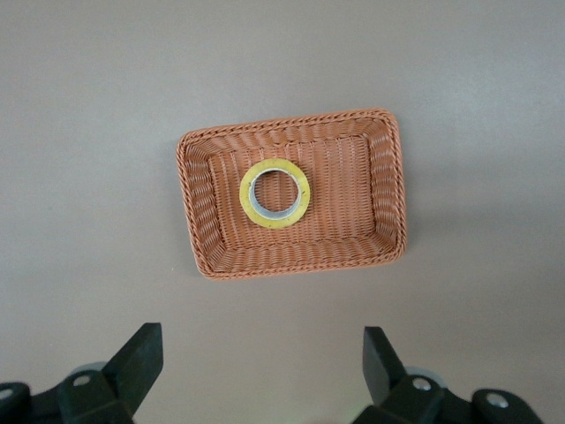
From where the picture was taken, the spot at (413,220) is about 0.60 m away.
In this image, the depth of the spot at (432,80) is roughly 0.56 m.
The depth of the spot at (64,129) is 0.59 m.
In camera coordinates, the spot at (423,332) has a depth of 0.64 m.
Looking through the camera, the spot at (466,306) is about 0.63 m away.
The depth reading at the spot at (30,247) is 0.63 m.
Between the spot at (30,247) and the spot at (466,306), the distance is 0.82 m.
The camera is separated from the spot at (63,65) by 0.57 m.
